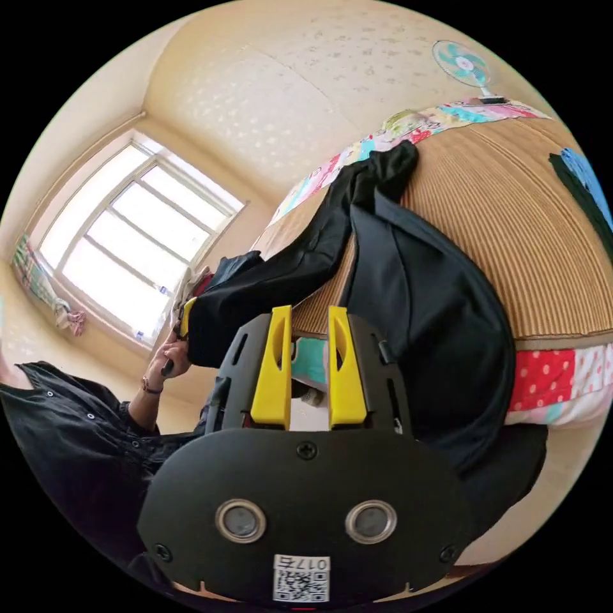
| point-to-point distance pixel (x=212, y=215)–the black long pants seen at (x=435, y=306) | 2.56m |
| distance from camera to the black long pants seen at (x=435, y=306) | 0.20m |
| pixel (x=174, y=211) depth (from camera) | 1.59m |
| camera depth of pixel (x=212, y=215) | 1.94m |
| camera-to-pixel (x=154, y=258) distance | 1.49m |
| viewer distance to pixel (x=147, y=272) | 1.46m |
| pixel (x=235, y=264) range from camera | 0.82m |
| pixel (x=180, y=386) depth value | 1.58m |
